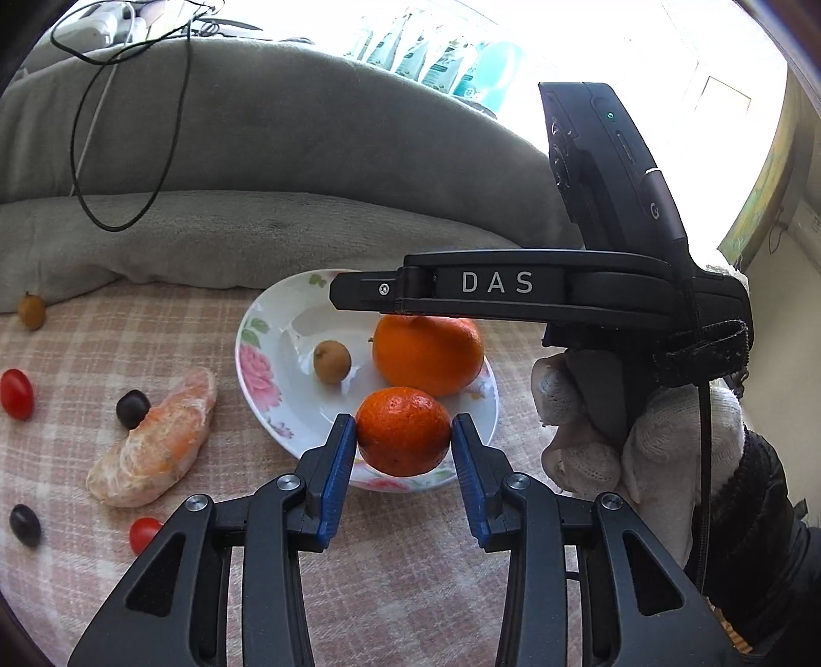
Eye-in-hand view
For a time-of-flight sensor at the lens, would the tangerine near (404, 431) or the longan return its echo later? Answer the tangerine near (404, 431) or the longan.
The longan.
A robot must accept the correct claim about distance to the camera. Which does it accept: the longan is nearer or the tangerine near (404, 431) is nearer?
The tangerine is nearer.
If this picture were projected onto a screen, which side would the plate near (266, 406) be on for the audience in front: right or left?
Left.
